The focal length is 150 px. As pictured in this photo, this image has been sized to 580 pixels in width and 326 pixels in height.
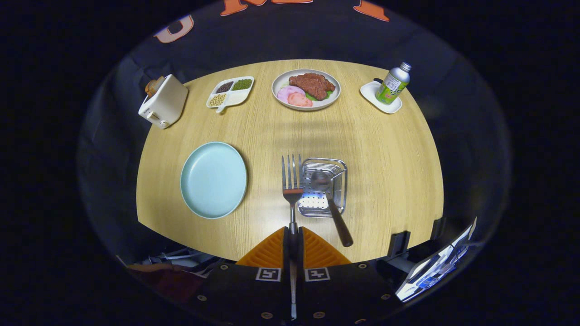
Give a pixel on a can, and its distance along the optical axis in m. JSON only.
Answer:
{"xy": [393, 83], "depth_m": 0.253}

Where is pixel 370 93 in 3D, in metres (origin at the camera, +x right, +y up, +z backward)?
(0.240, 0.272, -0.361)

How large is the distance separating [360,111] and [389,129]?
10.2 centimetres

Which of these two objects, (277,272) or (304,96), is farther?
(304,96)

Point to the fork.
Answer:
(298, 182)

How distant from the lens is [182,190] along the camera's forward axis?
0.306 m

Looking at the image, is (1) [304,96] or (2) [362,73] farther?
(2) [362,73]

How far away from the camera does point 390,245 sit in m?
0.255

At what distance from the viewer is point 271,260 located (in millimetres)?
83

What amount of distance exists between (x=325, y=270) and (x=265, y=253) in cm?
4.8

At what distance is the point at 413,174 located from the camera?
0.300 metres

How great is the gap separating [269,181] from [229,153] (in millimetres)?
128

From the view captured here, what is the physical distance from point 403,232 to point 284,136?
0.409 meters

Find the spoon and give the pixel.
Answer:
(328, 199)

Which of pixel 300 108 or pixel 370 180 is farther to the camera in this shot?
pixel 300 108

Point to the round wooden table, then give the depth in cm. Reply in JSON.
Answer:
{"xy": [385, 149], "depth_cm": 32.5}

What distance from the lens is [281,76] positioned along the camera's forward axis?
37.8 cm

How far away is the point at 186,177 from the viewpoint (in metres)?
0.324

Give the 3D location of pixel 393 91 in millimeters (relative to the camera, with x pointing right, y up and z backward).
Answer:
(271, 242, -279)

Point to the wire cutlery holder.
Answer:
[343, 181]

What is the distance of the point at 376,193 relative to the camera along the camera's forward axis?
29.8cm

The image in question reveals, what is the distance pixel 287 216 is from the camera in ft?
0.995

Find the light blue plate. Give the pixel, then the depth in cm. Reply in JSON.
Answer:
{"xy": [213, 179], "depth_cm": 33.2}
